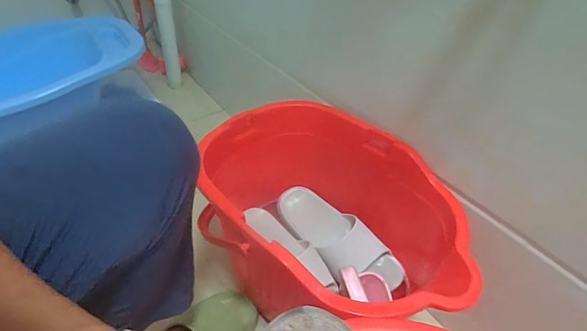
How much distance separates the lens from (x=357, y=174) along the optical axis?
680mm

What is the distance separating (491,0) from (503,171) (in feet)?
0.734

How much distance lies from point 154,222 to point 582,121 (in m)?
0.775

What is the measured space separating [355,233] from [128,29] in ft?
2.859

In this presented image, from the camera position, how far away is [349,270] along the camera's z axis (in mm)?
484

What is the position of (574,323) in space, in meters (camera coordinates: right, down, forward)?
(0.364, 0.204, 0.475)

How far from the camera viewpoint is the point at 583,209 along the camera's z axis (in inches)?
17.19

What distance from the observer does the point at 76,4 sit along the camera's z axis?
1.387 m

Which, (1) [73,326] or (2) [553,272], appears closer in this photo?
(1) [73,326]

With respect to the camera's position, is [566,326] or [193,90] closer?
[566,326]

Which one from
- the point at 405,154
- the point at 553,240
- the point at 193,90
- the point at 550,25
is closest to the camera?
the point at 550,25

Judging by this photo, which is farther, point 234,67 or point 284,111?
point 234,67

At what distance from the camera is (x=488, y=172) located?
52.4cm

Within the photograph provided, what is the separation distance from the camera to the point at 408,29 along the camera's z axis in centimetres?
63.3

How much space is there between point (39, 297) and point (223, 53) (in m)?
0.960

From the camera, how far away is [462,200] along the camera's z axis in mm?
547

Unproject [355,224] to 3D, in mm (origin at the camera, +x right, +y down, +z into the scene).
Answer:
(112, 106, 665)

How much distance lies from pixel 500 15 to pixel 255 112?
1.254ft

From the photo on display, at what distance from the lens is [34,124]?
826 millimetres

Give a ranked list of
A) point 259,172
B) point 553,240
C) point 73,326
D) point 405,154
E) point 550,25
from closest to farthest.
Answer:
point 73,326, point 550,25, point 553,240, point 405,154, point 259,172

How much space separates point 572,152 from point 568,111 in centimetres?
4.9

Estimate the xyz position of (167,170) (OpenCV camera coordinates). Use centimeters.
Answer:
(-27.6, 1.1, 80.0)

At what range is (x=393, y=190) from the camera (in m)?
0.648
